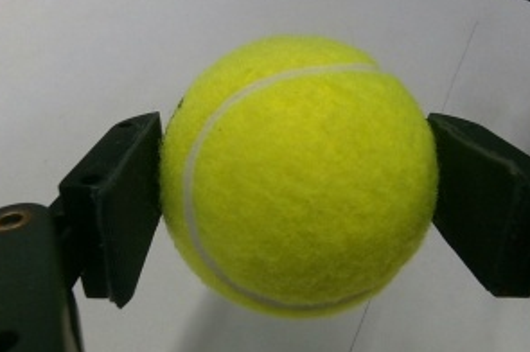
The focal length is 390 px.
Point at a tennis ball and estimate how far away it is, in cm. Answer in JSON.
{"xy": [297, 169], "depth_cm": 7.8}
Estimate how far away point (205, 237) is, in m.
0.087
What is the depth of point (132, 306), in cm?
15.7
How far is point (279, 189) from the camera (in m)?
0.078
